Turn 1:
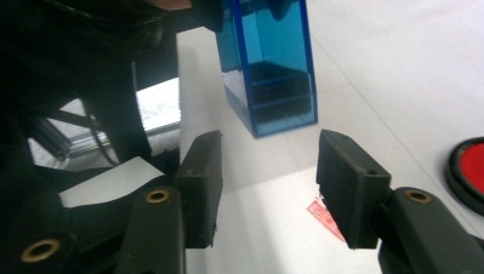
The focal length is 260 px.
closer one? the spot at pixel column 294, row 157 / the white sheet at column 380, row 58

the spot at pixel column 294, row 157

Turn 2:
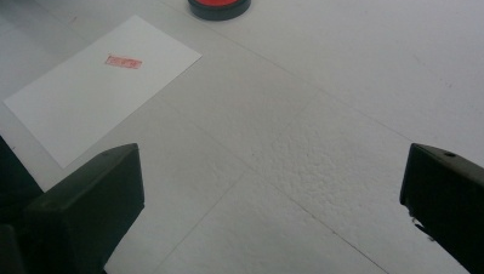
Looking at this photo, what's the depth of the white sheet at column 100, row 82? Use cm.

24.0 centimetres

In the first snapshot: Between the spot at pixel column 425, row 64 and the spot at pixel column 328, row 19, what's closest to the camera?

the spot at pixel column 425, row 64

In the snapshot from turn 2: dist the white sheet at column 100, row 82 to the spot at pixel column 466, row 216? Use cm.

26.5 centimetres

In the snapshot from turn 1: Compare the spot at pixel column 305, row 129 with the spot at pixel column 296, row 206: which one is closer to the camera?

the spot at pixel column 296, row 206

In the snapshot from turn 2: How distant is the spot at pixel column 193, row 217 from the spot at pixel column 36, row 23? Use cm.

28.5 centimetres

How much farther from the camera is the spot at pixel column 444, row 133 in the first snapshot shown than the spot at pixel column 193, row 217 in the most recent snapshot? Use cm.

4.6 centimetres

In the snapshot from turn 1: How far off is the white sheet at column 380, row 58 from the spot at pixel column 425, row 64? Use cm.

4.6 centimetres

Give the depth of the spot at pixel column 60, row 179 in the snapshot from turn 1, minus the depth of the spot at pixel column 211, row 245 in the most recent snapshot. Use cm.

14.1 centimetres

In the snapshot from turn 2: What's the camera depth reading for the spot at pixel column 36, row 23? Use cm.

28.9 centimetres

